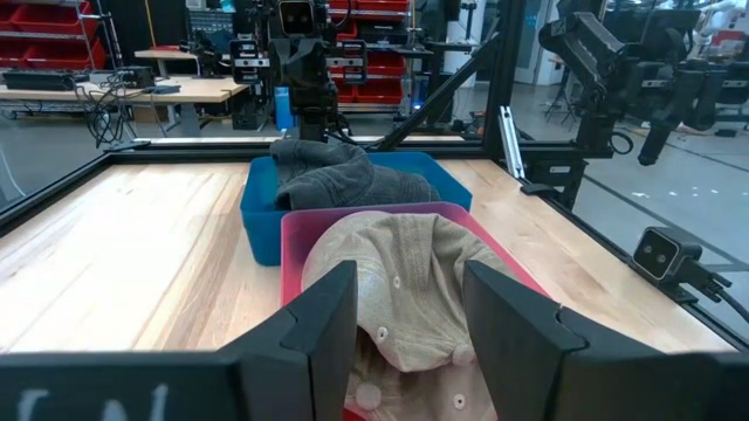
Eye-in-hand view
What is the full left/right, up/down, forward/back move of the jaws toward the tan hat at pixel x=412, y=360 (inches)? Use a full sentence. My fingers reach the tan hat at pixel x=412, y=360 once I move 0.3 inches to the right, 3.6 inches down and 2.8 inches forward.
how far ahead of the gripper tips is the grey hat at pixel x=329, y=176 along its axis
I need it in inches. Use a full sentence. Along the tool axis, the grey hat at pixel x=329, y=176 sits beyond the tool tip by 12.1 inches.
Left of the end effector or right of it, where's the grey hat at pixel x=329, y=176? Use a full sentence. Aligning the TCP with the grey hat at pixel x=329, y=176 requires a shift to the left.
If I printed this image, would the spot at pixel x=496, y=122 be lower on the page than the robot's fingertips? No.
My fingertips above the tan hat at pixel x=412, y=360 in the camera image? Yes.
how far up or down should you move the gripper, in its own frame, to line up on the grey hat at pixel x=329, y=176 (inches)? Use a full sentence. The up/down move of the end effector in its own frame that lines it up with the grey hat at pixel x=329, y=176 is 1.9 inches down.
